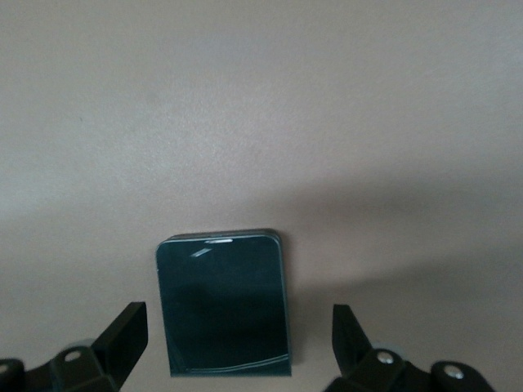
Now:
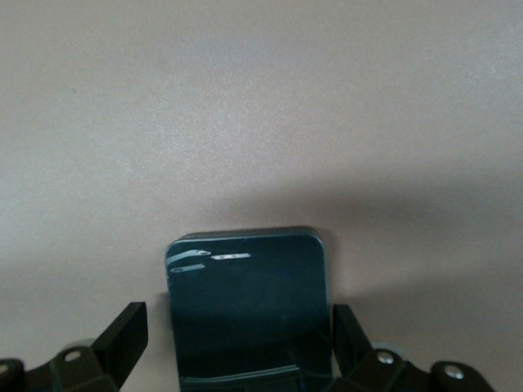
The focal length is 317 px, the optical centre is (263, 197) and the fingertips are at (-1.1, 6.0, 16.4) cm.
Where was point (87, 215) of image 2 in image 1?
[93, 220]
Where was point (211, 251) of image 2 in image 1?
[192, 249]
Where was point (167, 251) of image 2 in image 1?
[157, 249]
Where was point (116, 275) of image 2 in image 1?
[116, 269]
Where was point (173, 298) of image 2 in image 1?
[162, 288]
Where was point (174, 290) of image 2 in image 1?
[163, 281]
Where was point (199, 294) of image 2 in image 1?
[184, 285]
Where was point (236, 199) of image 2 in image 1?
[214, 206]
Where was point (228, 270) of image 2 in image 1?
[206, 265]
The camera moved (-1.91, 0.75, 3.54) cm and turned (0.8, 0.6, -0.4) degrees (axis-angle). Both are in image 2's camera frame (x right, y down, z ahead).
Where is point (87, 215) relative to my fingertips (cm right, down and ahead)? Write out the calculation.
Match in image 1: (93, 220)
Lens distortion: small
With the camera's turn undone = (93, 220) rotated by (-0.8, -0.6, 0.4) degrees = (88, 223)
Disparity in y = 223 - 215 = 8 px, too small to triangulate
Estimated depth ≈ 16.6 cm
Right of the camera = (x - centre x) · depth / focal length = (87 - 263) · 16.6 / 317 = -9.2 cm
Down from the camera = (y - centre y) · depth / focal length = (215 - 197) · 16.6 / 317 = 0.9 cm
Offset = (right, down, depth) - fingertips = (-9.2, 0.9, 16.6) - (-1.1, 6.0, 16.4) = (-8.1, -5.1, 0.2) cm
Would closing now pinch that exact spot? no
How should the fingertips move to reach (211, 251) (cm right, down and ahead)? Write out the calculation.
Match in image 1: (192, 249)
Lens distortion: small
With the camera's turn undone = (192, 249) rotated by (-0.8, -0.6, 0.4) degrees = (188, 253)
Disparity in x = 188 - 211 = -23 px
Pixels from centre = 188 - 263 = -75 px
Depth = (focal length · move right - pixels from centre · move ahead) / disparity = (317 · (-1.91) - (-75) · 3.54) / (-23) = (-605.47 - (-265.5)) / (-23) = -339.97 / (-23) = 14.8 cm
Right of the camera = (x - centre x) · depth / focal length = (211 - 263) · 14.8 / 317 = -2.4 cm
Down from the camera = (y - centre y) · depth / focal length = (251 - 197) · 14.8 / 317 = 2.5 cm
Offset = (right, down, depth) - fingertips = (-2.4, 2.5, 14.8) - (-1.1, 6.0, 16.4) = (-1.3, -3.5, -1.6) cm
Would closing now pinch that exact spot? no
